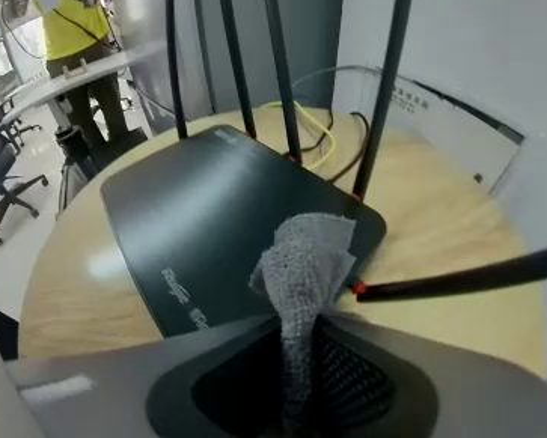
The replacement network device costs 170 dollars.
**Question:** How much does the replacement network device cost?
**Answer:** The replacement network device costs 170 dollars.

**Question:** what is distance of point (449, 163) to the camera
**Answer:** Around 29.0 centimeters.

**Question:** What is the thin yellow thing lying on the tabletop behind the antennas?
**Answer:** A cable

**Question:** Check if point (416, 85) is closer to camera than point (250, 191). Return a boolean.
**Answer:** False

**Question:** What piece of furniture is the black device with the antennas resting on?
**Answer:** Table

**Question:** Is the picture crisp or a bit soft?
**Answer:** A bit soft and blurry

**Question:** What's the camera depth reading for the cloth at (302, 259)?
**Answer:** Around 10.1 centimeters.

